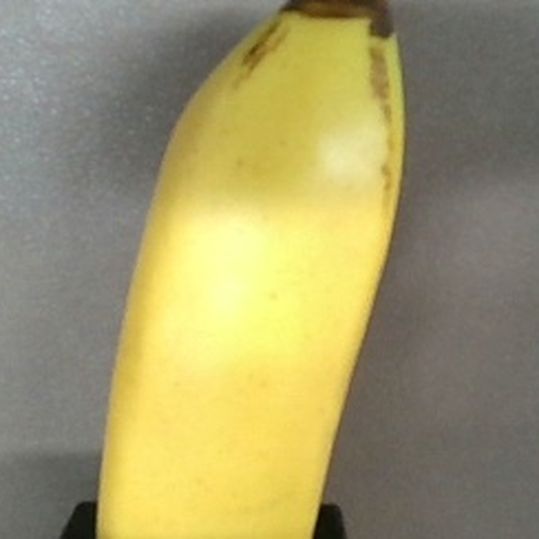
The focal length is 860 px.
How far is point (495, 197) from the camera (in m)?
0.16
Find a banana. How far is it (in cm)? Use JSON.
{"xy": [268, 226], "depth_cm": 12.4}
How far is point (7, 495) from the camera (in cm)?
17.1
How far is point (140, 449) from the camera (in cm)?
13.3
